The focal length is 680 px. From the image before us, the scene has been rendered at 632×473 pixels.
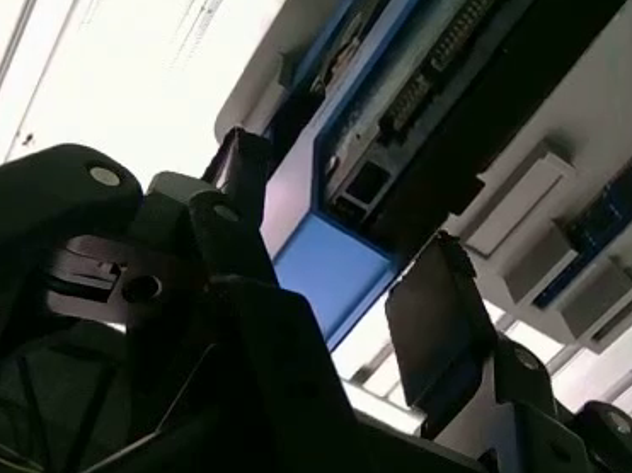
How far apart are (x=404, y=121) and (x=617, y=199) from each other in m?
0.191

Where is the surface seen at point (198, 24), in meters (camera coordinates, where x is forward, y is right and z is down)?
(0.271, -0.047, -0.085)

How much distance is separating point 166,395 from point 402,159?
6.4 cm

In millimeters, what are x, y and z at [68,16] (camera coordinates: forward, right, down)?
(269, -99, -88)

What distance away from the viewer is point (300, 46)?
10.55 inches

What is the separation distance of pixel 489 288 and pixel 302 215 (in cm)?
20.1

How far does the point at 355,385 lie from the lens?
360 millimetres

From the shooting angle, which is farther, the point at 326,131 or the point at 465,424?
the point at 326,131

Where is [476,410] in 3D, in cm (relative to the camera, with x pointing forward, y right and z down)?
(11.1, 2.6, 2.9)

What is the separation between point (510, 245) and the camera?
303 mm

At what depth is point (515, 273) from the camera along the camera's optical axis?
308 mm

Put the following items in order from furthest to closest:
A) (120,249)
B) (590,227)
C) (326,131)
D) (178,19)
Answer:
(590,227)
(178,19)
(326,131)
(120,249)

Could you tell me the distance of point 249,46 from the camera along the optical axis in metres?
0.274

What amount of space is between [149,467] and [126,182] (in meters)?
0.048

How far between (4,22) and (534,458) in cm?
26.5

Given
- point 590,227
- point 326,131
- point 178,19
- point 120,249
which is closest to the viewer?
point 120,249

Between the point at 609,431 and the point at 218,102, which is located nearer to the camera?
the point at 609,431

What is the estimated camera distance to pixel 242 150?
0.146 metres

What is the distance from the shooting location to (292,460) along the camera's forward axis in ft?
0.224

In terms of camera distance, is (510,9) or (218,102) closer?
(510,9)

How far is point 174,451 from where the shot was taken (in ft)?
0.238

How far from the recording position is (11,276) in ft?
0.274

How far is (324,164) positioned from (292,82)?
0.121m
